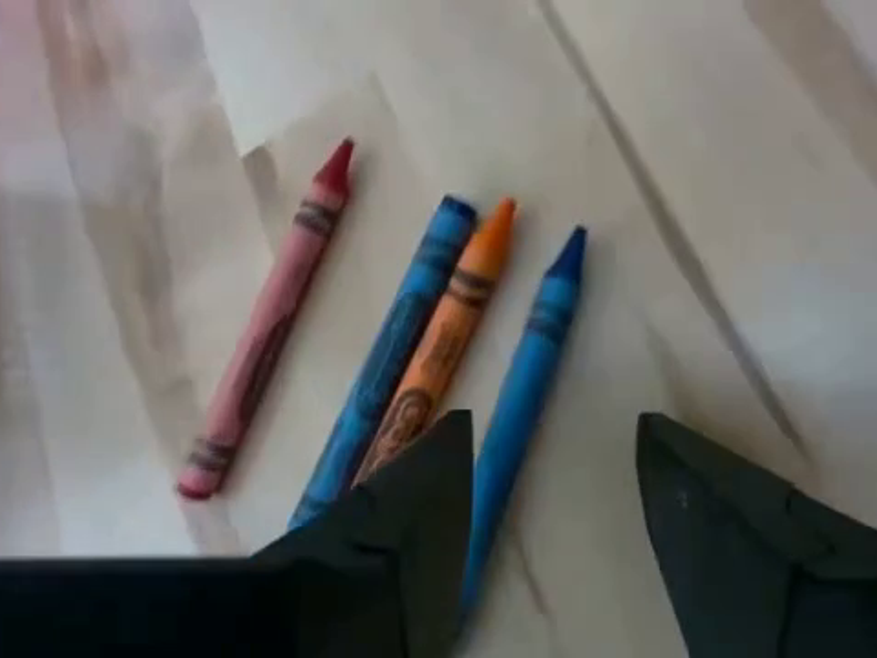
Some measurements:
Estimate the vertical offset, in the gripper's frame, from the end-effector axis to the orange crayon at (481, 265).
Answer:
2.7 cm up
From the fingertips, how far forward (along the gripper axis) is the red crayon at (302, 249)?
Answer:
4.0 cm
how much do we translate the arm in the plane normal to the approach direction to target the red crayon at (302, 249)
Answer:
5.7 cm to the left, then 2.7 cm up
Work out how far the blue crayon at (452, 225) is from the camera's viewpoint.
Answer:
12.3 cm
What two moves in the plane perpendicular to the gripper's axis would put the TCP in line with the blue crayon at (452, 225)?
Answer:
2.1 cm to the left, then 3.4 cm up
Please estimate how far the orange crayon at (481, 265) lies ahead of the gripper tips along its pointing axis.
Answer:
2.1 cm
